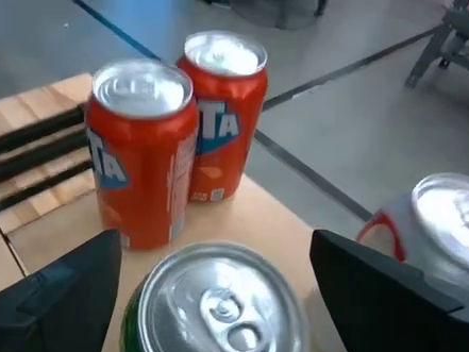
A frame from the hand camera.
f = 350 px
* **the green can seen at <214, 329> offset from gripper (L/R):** Left 0.4 cm.
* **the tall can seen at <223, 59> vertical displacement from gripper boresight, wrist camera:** Up 5.6 cm.
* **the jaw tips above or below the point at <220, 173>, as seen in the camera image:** Below.
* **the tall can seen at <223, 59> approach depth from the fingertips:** 13.7 cm.
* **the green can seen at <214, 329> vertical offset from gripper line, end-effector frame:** Down 1.8 cm.
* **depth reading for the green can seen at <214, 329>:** 10.1 cm.
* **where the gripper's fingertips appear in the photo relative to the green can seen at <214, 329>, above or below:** Above.
